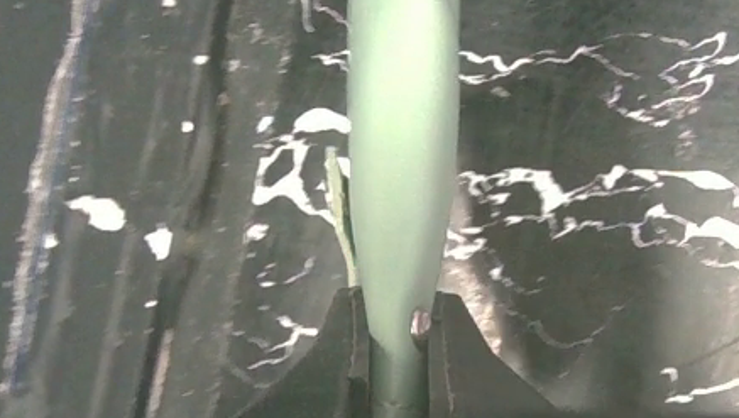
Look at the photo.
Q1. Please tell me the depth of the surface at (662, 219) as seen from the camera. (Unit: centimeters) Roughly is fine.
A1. 22 cm

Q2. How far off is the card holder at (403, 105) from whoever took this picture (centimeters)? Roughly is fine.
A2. 13 cm

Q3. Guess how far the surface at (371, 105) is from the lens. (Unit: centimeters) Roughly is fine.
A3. 13 cm

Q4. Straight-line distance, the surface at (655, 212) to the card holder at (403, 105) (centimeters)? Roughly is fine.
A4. 13 cm

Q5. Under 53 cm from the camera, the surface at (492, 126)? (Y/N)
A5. Y

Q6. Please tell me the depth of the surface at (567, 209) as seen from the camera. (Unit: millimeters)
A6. 231 mm

